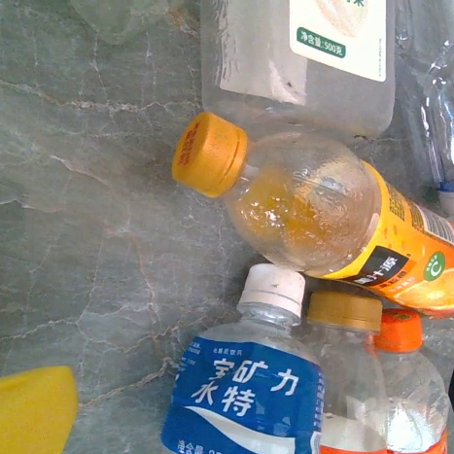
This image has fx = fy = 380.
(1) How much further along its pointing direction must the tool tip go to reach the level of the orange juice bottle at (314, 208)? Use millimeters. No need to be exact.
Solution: ~78 millimeters.
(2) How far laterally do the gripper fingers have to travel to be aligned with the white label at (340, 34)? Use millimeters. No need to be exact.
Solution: Right: 33 millimeters.
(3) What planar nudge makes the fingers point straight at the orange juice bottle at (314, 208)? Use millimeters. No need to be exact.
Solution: Right: 21 millimeters / up: 13 millimeters.
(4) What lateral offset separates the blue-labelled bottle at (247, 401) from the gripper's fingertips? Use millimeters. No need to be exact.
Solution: Left: 5 millimeters.
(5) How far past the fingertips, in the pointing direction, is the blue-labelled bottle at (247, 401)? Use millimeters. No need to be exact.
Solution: ~33 millimeters.
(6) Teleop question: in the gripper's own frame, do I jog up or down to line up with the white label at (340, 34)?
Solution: Up.
